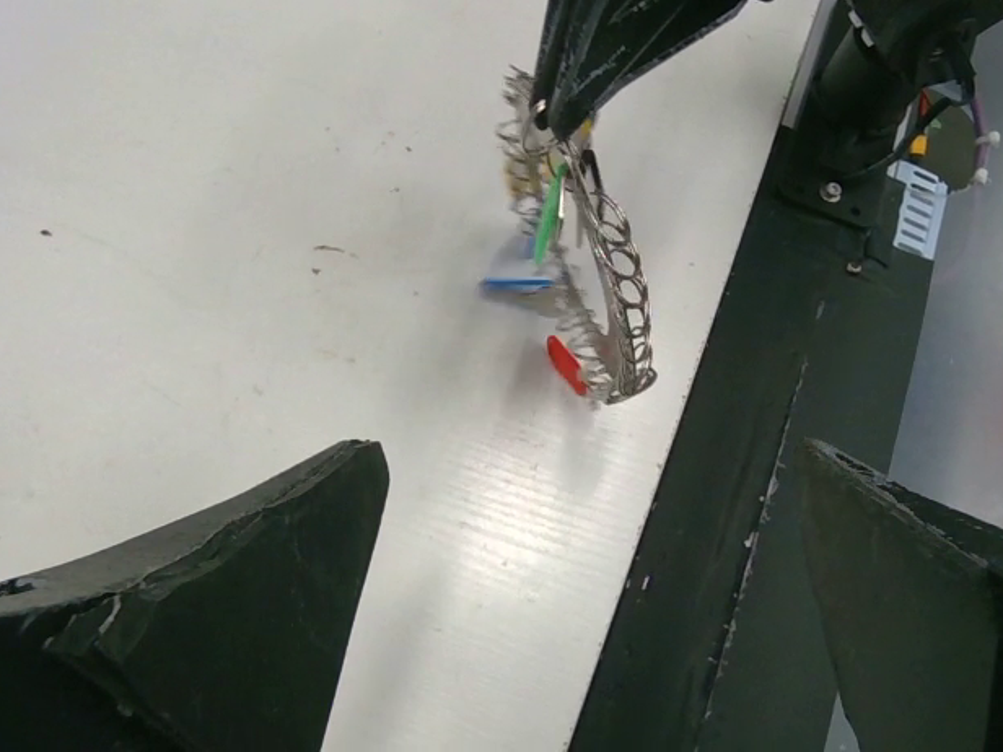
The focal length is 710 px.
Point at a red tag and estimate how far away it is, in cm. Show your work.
Pixel: (564, 363)
Edge pixels: (547, 339), (586, 391)
Apparent span = √((586 - 547)² + (391 - 339)²) = 65 px
Actual span ≈ 3.8 cm
Depth = focal length × actual span / apparent span = 710 × 3.8 / 65 = 41.5 cm
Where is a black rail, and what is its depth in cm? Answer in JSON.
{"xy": [722, 459], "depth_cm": 41.1}
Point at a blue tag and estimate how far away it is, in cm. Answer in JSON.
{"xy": [516, 284], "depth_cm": 42.4}
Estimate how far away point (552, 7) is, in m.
0.218
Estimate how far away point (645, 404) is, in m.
0.414
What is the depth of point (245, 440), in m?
0.382
